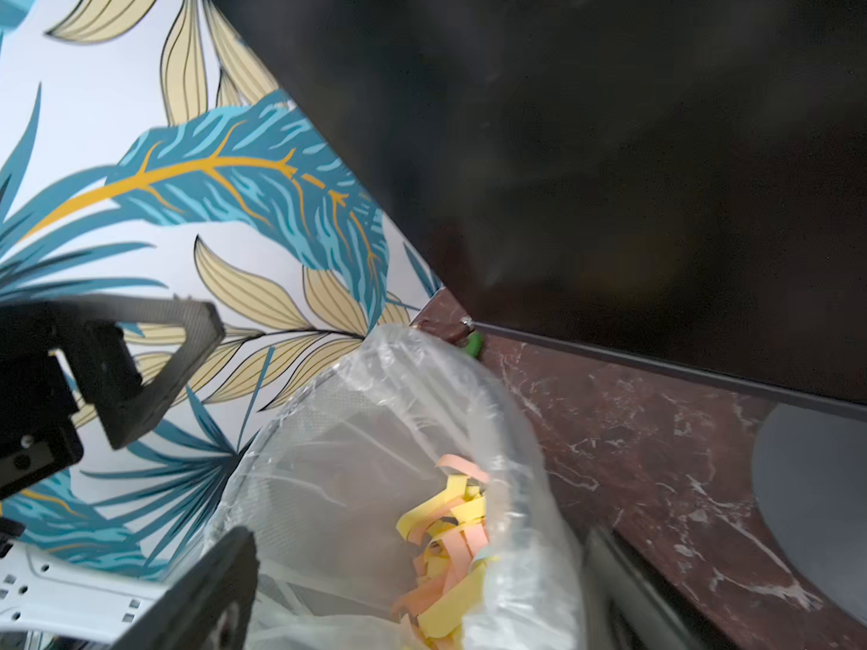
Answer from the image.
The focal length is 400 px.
How much does the wrist need to advance for the fingertips to be even with the yellow sticky note @ x=457, y=481?
Options: 9.1 inches | 41.5 inches | 15.1 inches | 25.1 inches
9.1 inches

Does the yellow sticky note @ x=457, y=481 sit on the left-hand side of the gripper in this picture?
Options: No | Yes
No

